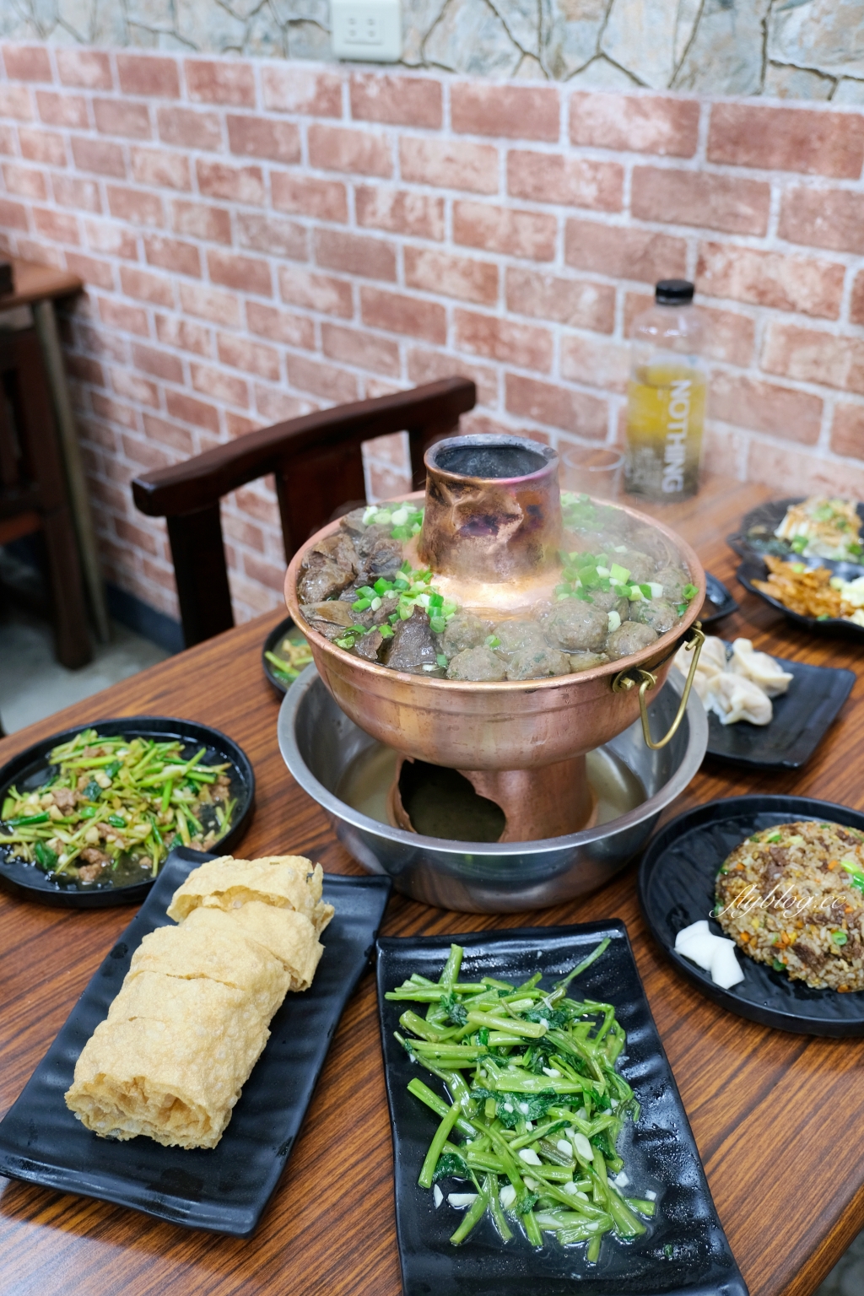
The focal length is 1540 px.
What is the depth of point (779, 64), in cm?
144.9
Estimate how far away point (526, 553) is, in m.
1.107
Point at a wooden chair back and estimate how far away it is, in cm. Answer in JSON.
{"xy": [298, 477], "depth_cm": 165.1}
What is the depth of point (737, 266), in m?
1.567
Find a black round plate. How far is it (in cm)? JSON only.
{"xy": [272, 647], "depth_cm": 138.6}
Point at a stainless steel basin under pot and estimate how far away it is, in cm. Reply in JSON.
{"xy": [488, 861], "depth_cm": 106.2}
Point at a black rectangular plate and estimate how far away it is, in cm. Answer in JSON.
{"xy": [786, 720], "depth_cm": 127.2}
